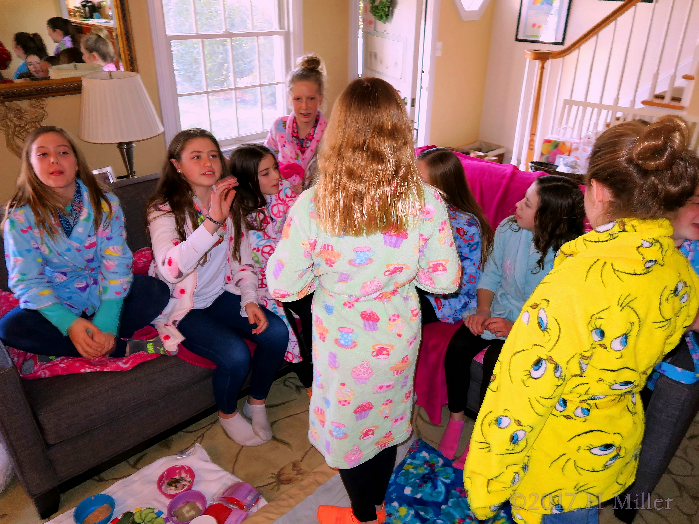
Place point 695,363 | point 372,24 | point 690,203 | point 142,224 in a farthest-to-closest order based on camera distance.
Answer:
point 372,24 → point 142,224 → point 695,363 → point 690,203

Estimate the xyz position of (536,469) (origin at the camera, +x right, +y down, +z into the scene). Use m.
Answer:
(0.42, 0.47, 1.08)

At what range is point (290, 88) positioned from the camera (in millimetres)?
2689

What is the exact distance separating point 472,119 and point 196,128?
442 cm

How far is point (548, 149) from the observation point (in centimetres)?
419

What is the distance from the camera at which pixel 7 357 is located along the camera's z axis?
155cm

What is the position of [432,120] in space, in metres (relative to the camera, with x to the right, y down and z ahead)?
(0.88, -1.51, 5.15)

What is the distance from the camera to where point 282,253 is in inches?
46.6

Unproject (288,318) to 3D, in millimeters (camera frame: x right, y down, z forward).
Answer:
(-257, 241, 2065)

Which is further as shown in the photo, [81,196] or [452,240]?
[81,196]

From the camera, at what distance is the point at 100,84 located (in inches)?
92.8

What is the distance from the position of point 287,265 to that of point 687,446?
77.1 inches

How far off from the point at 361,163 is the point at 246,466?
4.64ft

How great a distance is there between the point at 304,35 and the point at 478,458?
375 cm

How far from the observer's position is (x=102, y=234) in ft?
6.15

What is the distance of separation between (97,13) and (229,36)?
945 millimetres

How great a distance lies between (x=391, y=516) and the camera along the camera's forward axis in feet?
5.64

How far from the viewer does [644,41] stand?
4321 mm

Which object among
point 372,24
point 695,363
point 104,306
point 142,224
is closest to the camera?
point 695,363

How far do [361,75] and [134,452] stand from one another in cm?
360

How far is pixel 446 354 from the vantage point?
6.38 feet

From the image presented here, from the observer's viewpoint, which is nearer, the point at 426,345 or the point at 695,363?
the point at 695,363
